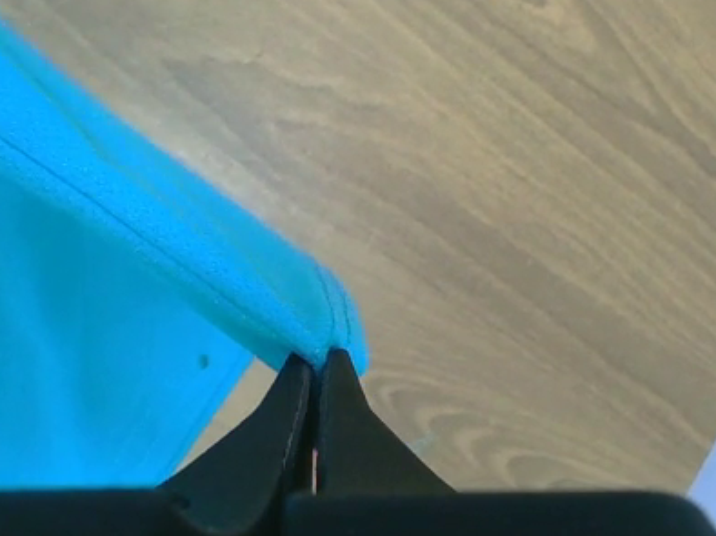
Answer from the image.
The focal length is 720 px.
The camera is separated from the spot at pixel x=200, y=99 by 23.4 cm.
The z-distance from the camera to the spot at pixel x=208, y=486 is 8.0 cm.
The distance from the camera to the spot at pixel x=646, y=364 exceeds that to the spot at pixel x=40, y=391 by 10.5 cm.
